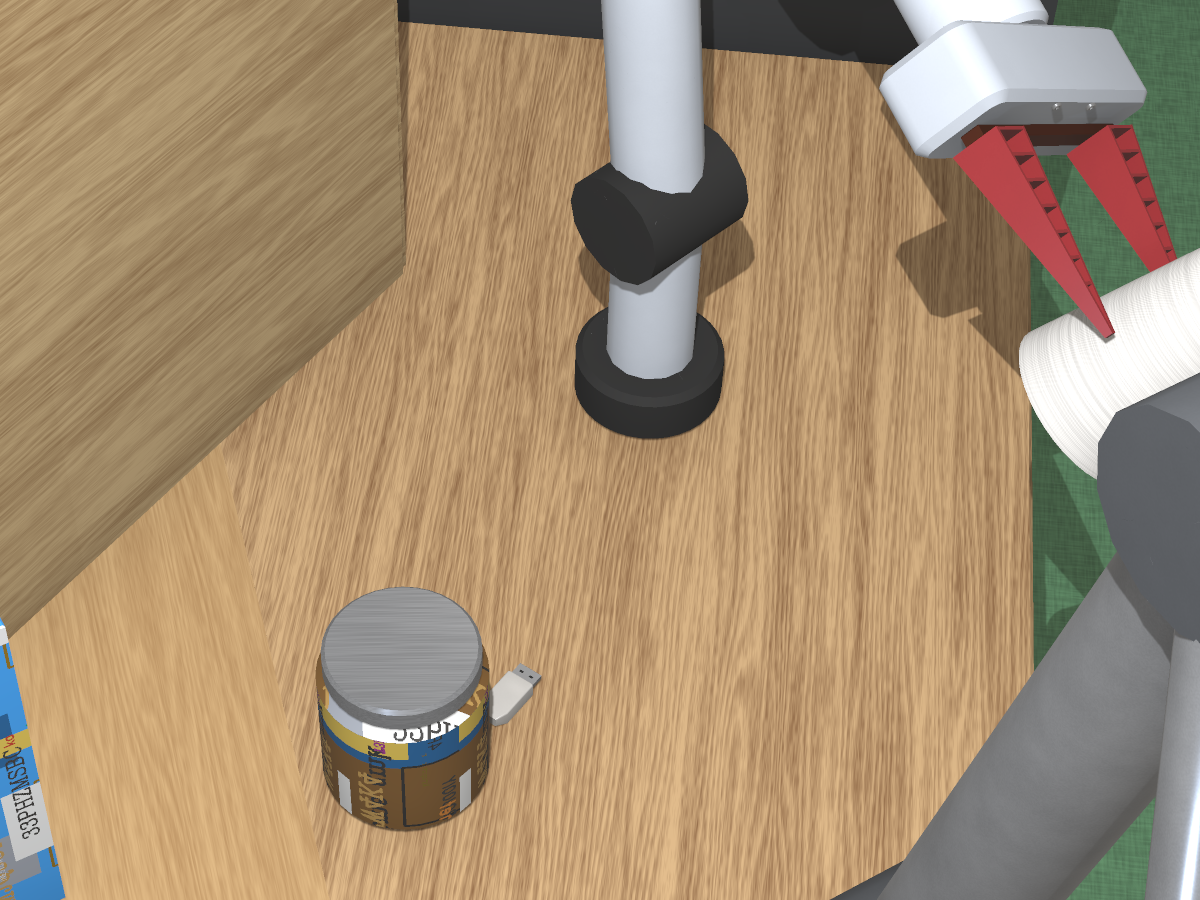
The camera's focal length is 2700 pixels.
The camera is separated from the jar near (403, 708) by 1.30 m.
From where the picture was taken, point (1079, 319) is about 1.22 m away.
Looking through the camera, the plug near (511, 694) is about 1.43 m away.
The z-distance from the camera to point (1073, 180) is 2.81 m.
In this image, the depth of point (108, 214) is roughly 1.34 m.
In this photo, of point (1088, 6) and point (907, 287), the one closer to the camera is point (907, 287).
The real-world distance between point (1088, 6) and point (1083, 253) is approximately 0.39 m.
